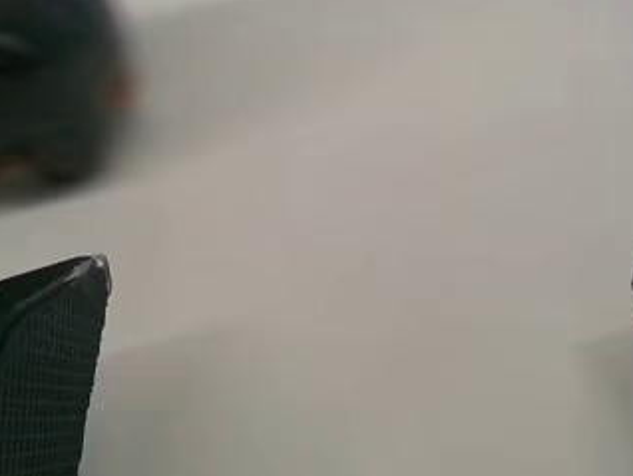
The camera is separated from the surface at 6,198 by 164 millimeters.
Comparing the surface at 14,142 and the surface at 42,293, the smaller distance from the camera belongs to the surface at 42,293.
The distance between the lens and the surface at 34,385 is 77 millimeters.
